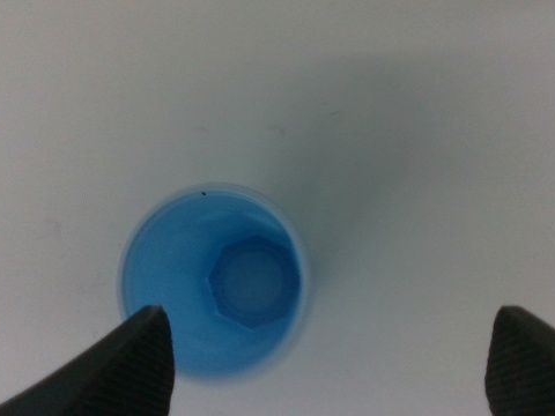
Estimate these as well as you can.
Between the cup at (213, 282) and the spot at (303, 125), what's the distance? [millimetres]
94 mm

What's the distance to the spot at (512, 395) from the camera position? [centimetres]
10.5 cm

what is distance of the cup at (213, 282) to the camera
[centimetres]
26.5 cm

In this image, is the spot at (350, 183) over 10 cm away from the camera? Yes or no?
Yes

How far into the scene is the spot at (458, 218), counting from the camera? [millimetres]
255 mm

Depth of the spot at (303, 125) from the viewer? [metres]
0.274 m

